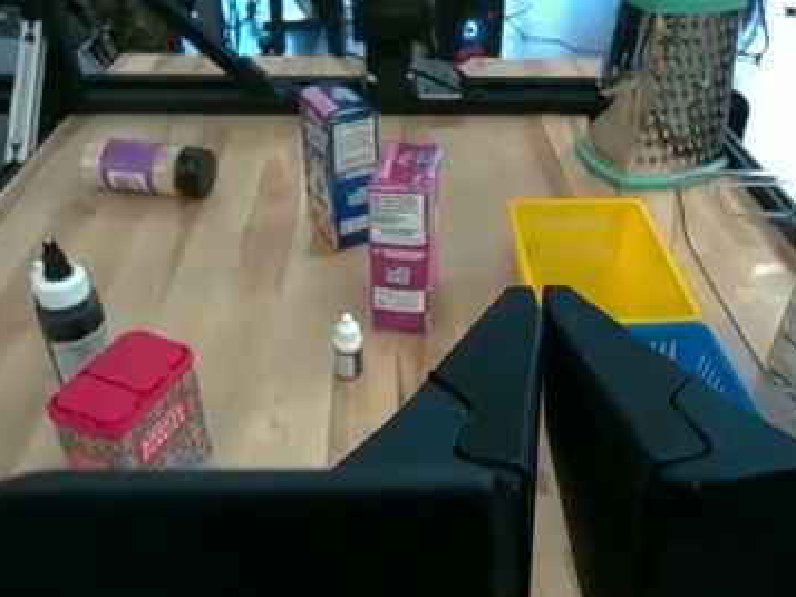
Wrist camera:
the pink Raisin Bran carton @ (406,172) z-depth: 485 mm
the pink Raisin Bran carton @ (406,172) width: 42 mm
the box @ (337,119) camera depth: 558 mm
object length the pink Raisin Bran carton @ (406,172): 134 mm
